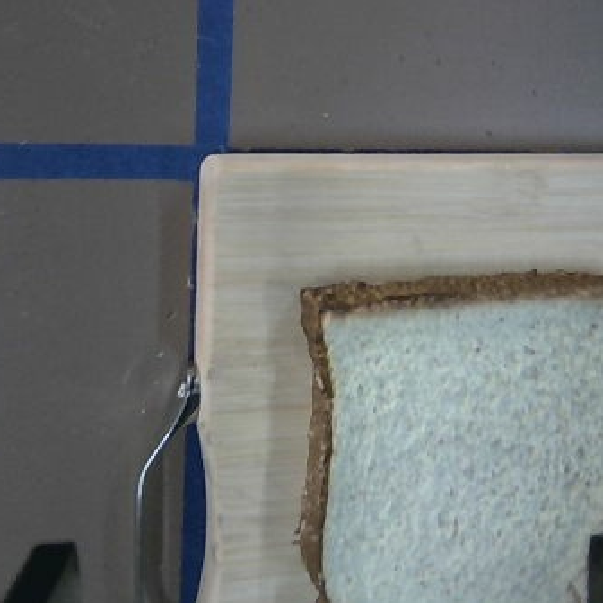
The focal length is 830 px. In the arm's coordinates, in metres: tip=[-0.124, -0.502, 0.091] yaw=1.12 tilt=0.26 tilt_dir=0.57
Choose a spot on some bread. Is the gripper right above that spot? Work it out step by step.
Bread: at (474, 393)
Where the gripper would land: (239, 387)
Error right in the picture ≈ 0.069 m
Error up in the picture ≈ -0.005 m
Picture right, in the arm's axes = (cos(yaw), sin(yaw)) = (cos(1.12), sin(1.12)) = (0.436, 0.900)
Picture up, in the arm's axes = (-sin(yaw), cos(yaw)) = (-0.900, 0.436)
Move = error right * picture right + error up * picture up = 0.069 * (0.436, 0.900) + (-0.005) * (-0.900, 0.436) = (0.035, 0.060) m
Goal = tip + move = (-0.124, -0.502) + (0.035, 0.060) = (-0.089, -0.442) m
Distance to move = sqrt(0.035^2 + 0.060^2) = 0.069 m
Lined up (within 0.02 m)? 0.069 >= 0.02, so no
